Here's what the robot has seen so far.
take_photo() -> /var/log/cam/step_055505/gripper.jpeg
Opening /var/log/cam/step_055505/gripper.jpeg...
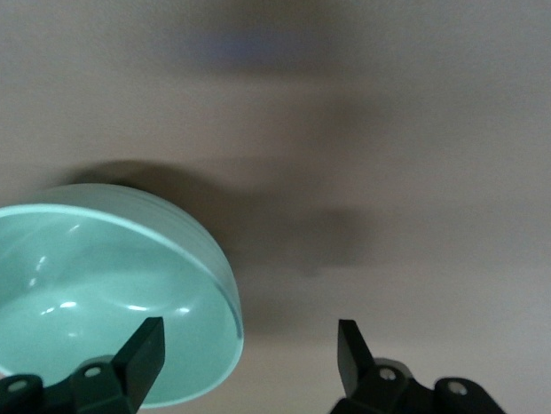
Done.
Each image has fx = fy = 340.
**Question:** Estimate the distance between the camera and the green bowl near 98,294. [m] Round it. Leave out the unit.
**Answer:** 0.20

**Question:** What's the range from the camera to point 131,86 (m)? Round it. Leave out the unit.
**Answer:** 0.15

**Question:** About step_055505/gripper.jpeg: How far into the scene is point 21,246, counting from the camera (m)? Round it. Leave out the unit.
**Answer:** 0.17

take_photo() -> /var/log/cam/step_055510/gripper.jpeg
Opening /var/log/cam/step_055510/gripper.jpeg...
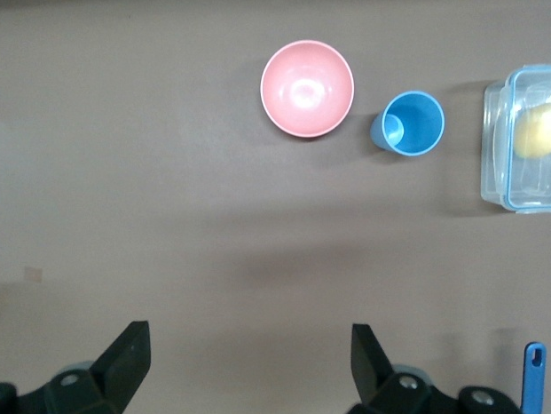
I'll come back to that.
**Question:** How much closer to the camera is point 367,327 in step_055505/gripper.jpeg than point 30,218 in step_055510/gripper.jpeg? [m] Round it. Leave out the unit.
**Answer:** 0.33

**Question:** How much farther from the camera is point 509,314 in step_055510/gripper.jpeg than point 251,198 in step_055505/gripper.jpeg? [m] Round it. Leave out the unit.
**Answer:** 0.41

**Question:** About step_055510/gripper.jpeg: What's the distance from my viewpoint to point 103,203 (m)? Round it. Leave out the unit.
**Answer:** 0.57

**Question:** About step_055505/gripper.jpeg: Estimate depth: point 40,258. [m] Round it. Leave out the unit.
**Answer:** 0.18

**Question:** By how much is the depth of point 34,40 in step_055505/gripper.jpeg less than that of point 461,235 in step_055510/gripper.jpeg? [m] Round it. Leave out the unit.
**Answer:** 0.44

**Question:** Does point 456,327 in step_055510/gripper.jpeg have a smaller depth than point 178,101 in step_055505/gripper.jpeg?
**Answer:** No.

